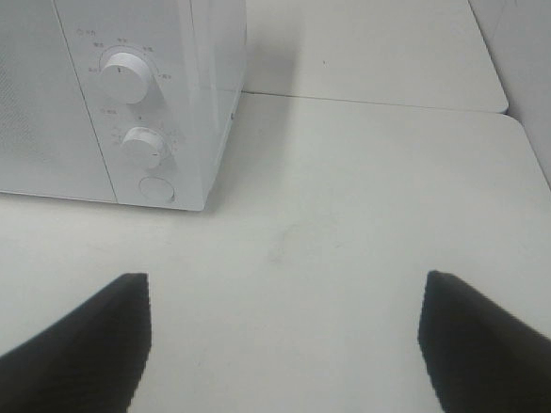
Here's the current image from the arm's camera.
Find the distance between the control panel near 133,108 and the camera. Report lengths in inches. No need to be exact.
16 inches.

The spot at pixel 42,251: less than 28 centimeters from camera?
No.

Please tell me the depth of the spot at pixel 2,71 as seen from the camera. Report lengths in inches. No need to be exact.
15 inches.

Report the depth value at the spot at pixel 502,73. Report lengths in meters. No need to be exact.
0.69 meters.

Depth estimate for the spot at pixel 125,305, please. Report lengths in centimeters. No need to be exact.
10 centimeters.

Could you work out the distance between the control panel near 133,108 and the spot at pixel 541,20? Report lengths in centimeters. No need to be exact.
52 centimeters.

